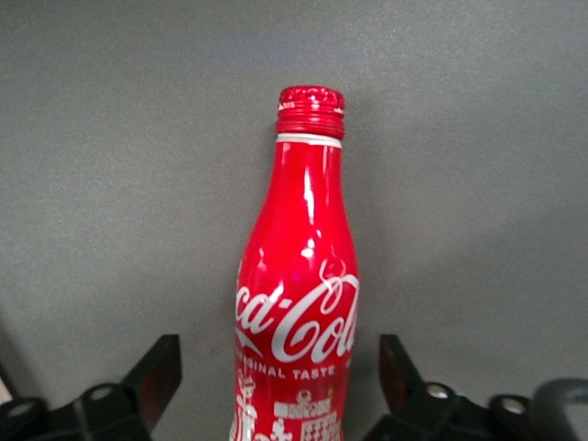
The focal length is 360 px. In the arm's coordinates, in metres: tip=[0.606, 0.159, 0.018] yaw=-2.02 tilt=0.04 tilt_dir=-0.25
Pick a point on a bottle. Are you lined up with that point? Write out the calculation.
Bottle: pixel (299, 277)
Going straight down, the gripper lands at: (276, 342)
Offset right in the image ≈ 0.011 m
Offset up in the image ≈ 0.035 m
Image right, in the arm's axes = (cos(yaw), sin(yaw)) = (cos(-2.02), sin(-2.02)) = (-0.434, -0.901)
Image up, in the arm's axes = (-sin(yaw), cos(yaw)) = (0.901, -0.434)
Move = offset right · image right + offset up · image up = 0.011 · (-0.434, -0.901) + 0.035 · (0.901, -0.434) = (0.027, -0.025) m
Target = tip + move = (0.606, 0.159) + (0.027, -0.025) = (0.633, 0.134) m
Length of the move = √(0.027² + (-0.025)²) = 0.037 m
Lined up (within 0.02 m)? 0.037 ≥ 0.02, so no
